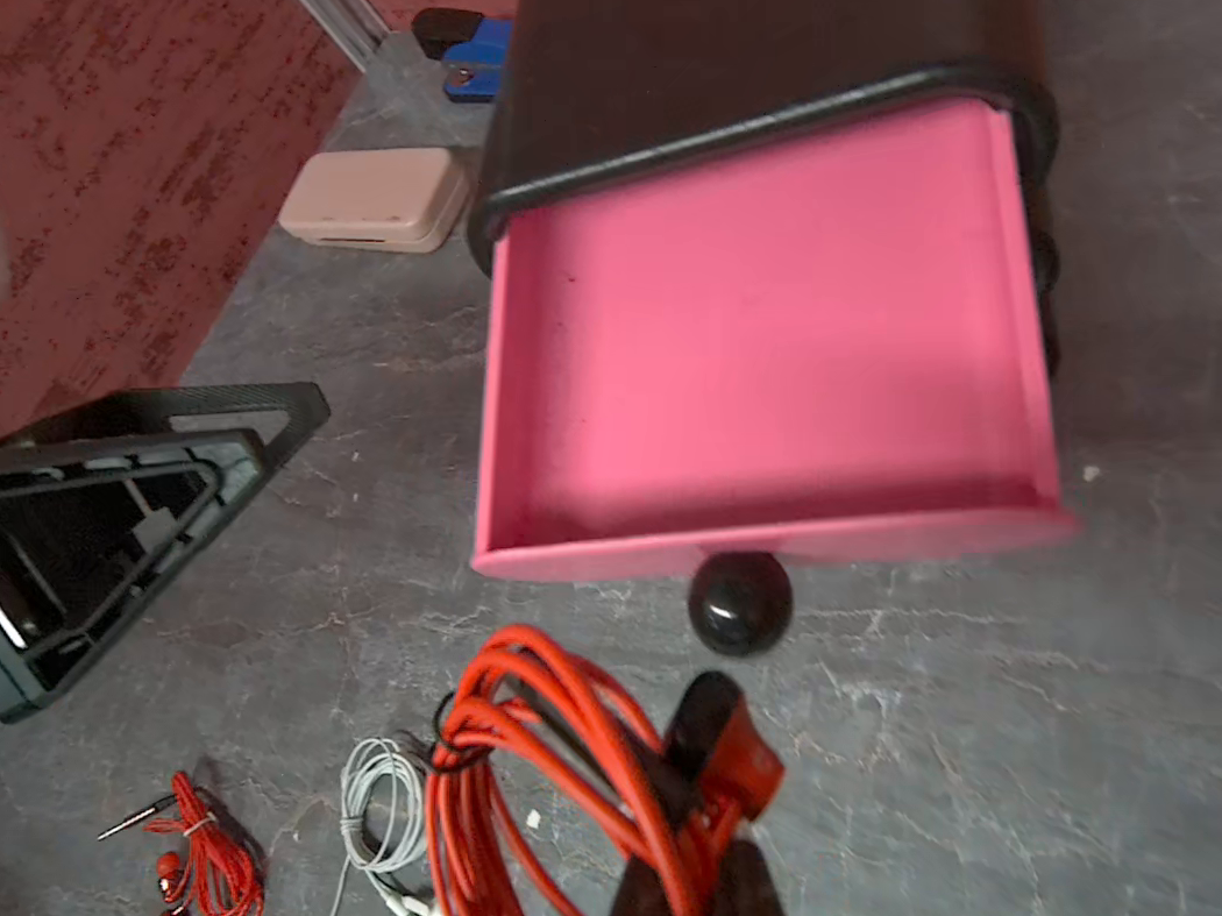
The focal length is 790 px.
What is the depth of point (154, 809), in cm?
44.4
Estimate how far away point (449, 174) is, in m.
0.57
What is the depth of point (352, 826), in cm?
39.6
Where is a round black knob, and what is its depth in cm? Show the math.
Pixel: (743, 593)
Endpoints: (688, 605), (791, 605)
Span in pixels = 791 - 688 = 103 px
Physical span ~ 2.9 cm
Distance from the camera = focal length * physical span / span in pixels = 790 * 2.9 / 103 = 22.2 cm
